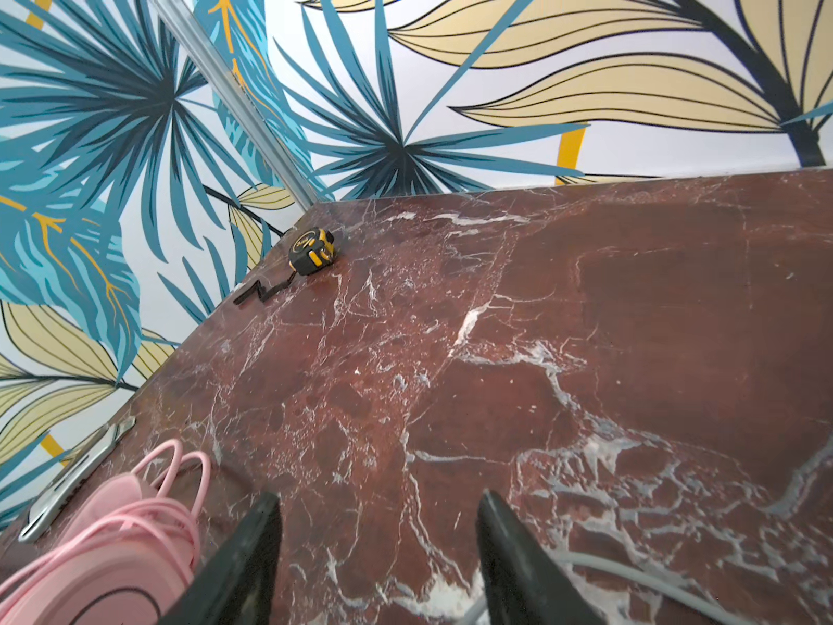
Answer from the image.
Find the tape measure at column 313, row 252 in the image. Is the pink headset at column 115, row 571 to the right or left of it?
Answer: Left.
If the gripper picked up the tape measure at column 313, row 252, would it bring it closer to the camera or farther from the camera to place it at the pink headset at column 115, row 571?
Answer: Closer.
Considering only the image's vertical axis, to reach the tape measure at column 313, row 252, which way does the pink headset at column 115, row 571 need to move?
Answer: Up.
